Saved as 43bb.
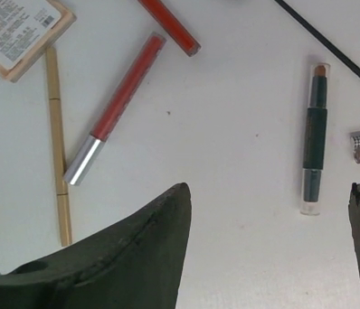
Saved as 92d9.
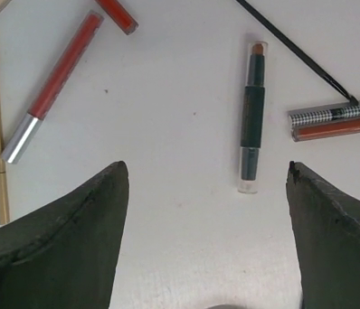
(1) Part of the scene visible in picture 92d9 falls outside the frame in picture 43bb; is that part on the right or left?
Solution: Right
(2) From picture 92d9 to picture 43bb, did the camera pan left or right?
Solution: Left
